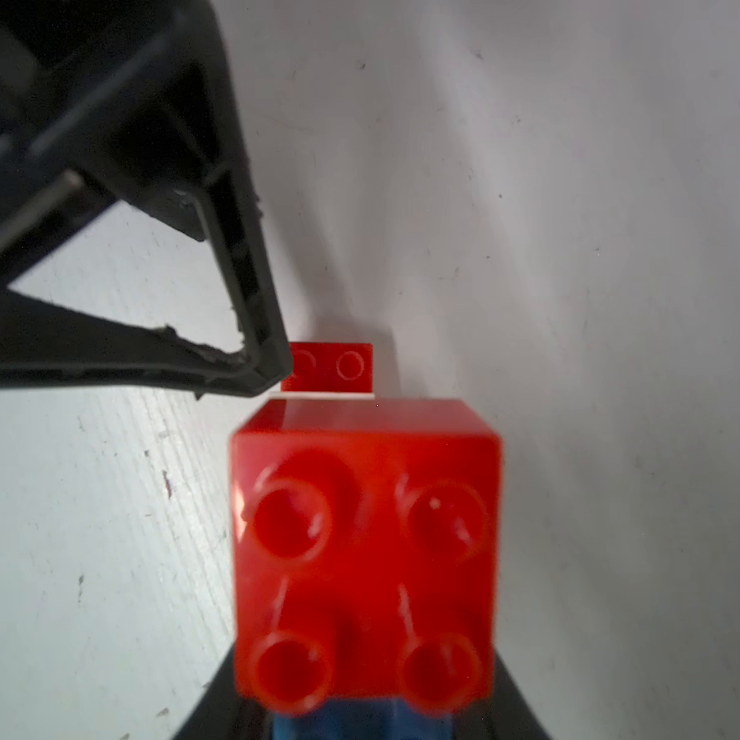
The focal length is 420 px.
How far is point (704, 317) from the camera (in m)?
0.16
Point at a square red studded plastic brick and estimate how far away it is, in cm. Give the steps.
Location: (363, 481)
Endpoints: (235, 556), (496, 556)
Span in the image = 496 - 235 = 261 px
True span: about 3.6 cm
Distance = focal length * true span / span in the image = 420 * 3.6 / 261 = 5.8 cm
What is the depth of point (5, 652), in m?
0.15
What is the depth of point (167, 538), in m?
0.16
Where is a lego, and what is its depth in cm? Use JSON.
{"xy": [335, 365], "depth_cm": 14.4}
